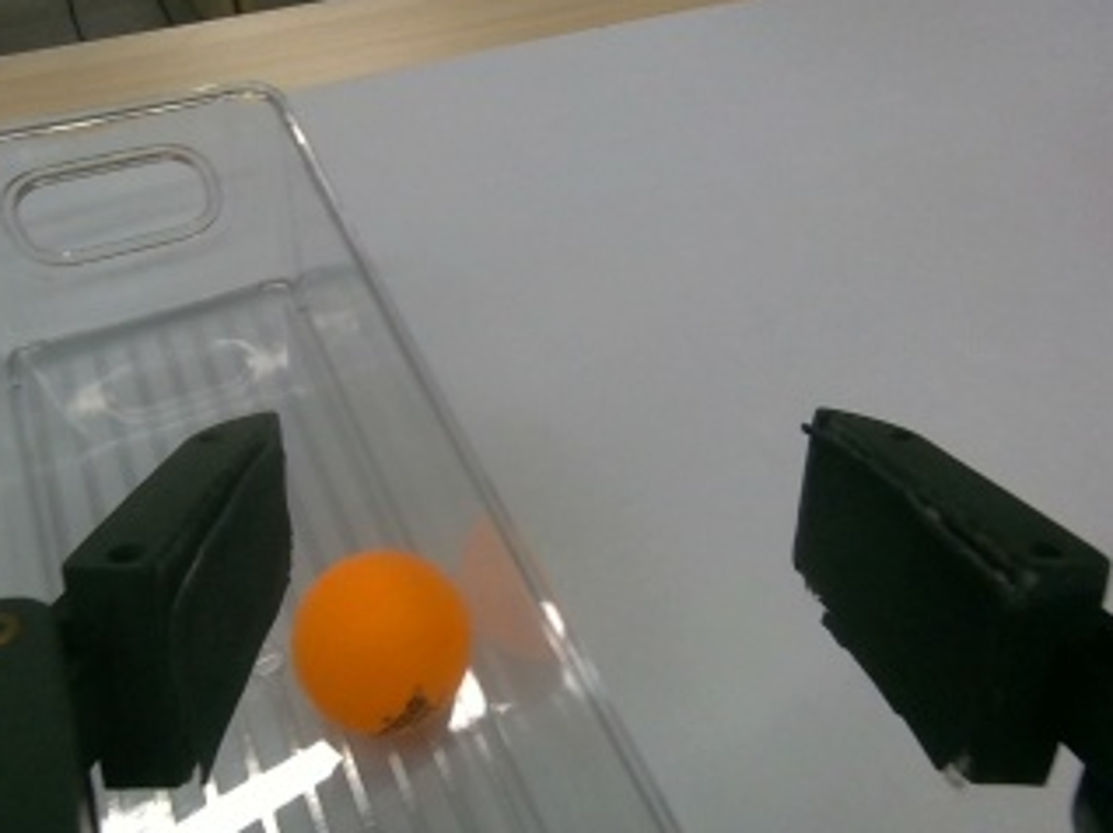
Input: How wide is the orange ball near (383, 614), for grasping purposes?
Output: 3.8 cm
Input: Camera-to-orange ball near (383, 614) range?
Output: 16.3 cm
